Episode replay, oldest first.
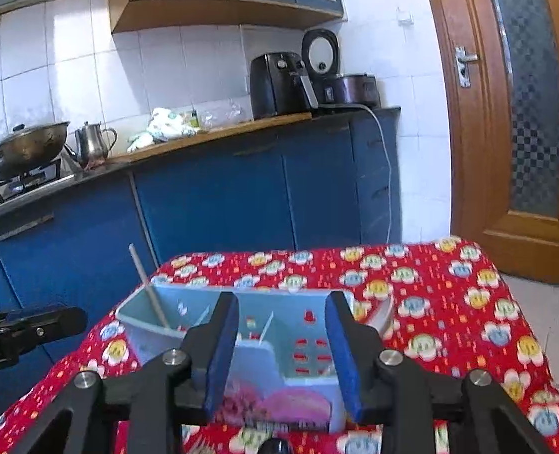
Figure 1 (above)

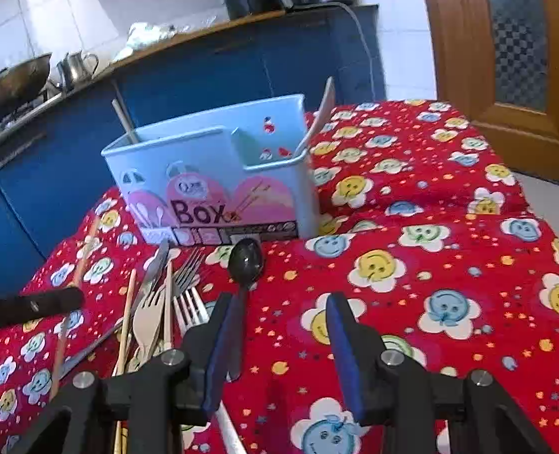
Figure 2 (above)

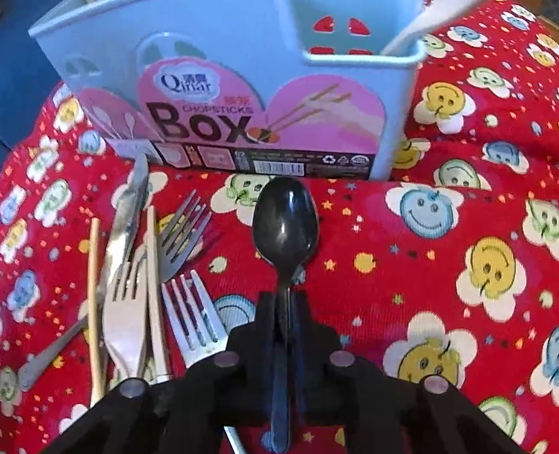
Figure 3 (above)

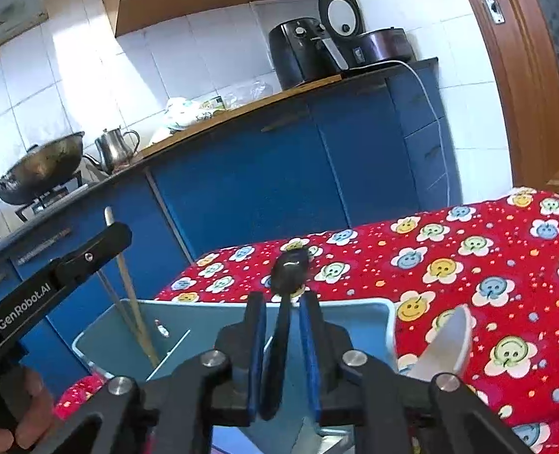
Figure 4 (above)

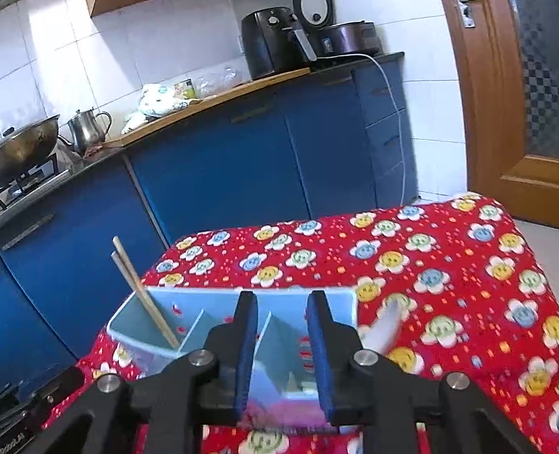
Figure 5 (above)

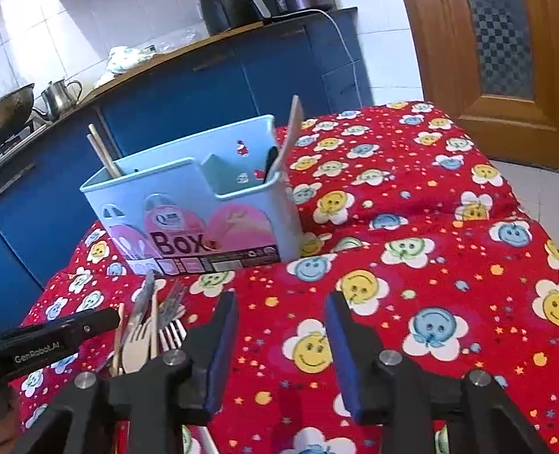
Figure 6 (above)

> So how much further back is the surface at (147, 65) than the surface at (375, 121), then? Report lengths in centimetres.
22.5
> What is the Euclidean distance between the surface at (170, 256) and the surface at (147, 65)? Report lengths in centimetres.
62.6
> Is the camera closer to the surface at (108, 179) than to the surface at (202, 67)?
Yes
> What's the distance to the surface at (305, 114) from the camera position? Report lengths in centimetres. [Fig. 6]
114.5
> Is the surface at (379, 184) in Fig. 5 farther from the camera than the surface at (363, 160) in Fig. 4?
Yes
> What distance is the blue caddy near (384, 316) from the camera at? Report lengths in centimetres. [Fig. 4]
12.0
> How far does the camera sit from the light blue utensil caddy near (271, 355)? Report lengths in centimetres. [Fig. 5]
21.1
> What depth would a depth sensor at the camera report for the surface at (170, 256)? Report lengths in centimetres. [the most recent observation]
27.0
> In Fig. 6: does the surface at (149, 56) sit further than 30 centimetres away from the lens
Yes
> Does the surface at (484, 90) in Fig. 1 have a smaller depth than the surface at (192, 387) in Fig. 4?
No
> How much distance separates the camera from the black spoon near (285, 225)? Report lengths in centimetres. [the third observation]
12.9
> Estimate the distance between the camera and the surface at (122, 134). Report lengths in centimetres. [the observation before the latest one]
70.1
